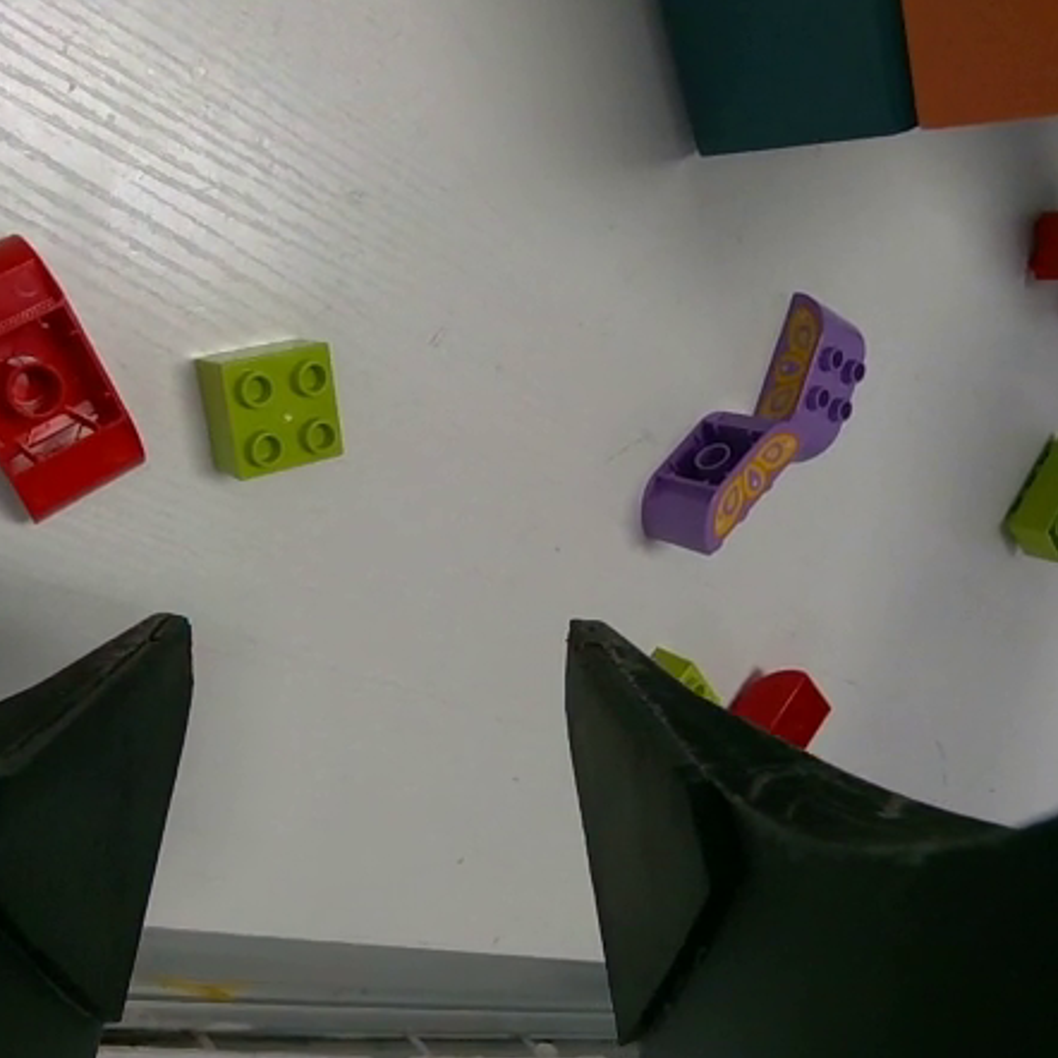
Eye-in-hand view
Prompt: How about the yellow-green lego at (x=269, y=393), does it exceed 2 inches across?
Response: no

